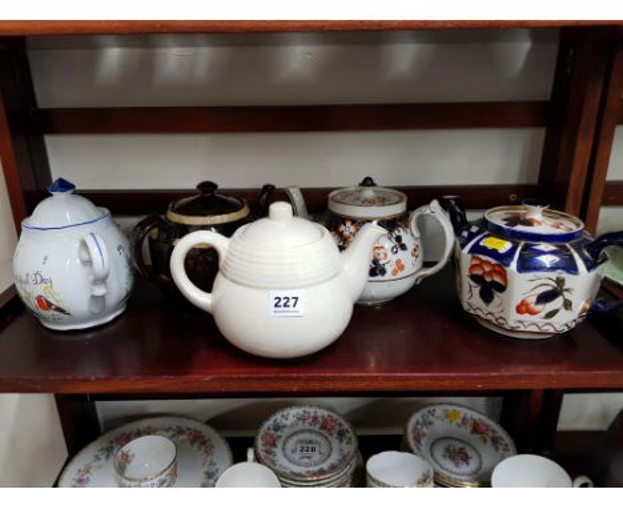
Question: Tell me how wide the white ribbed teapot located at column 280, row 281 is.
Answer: 22 centimetres

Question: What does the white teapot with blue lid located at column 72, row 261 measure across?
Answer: 19 centimetres

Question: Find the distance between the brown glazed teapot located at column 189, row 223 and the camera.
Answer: 99 centimetres

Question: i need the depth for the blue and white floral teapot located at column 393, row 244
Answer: 100 centimetres

